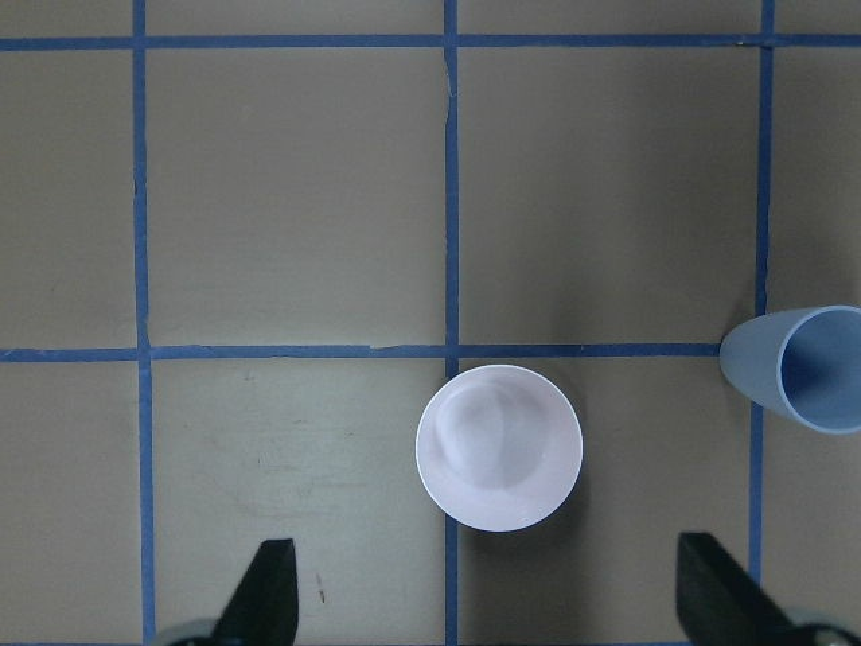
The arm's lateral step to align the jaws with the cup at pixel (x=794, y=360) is 257 millimetres to the right.
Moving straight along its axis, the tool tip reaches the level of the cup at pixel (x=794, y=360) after 313 millimetres.
